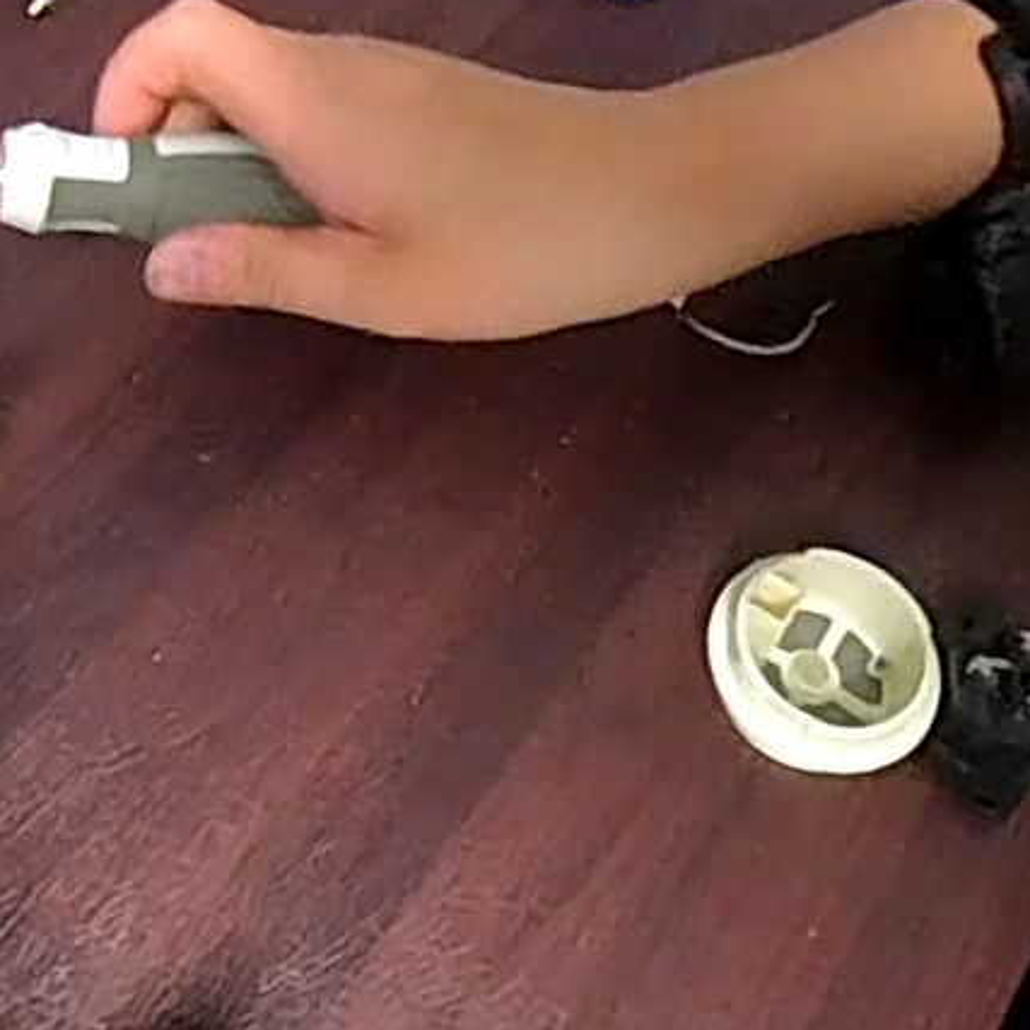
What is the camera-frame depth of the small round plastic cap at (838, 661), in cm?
30.3
